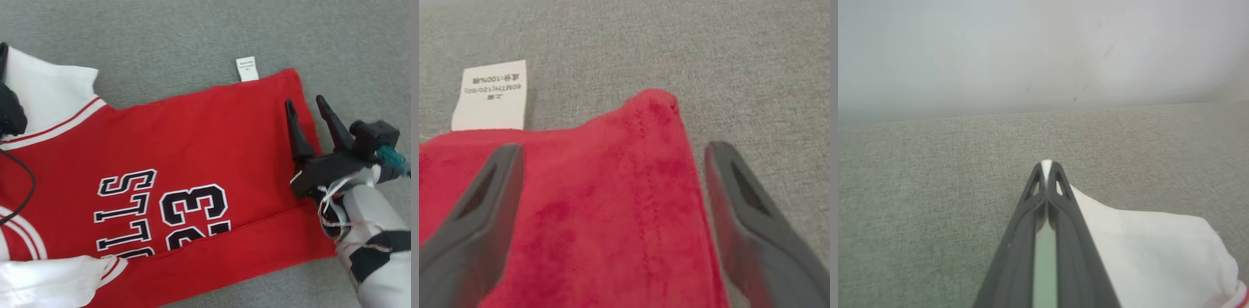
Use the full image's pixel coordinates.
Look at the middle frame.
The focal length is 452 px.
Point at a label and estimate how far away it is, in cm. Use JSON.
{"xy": [491, 95], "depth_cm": 18.0}
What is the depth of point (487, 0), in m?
0.281
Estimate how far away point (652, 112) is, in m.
0.164
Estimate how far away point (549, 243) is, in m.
0.136
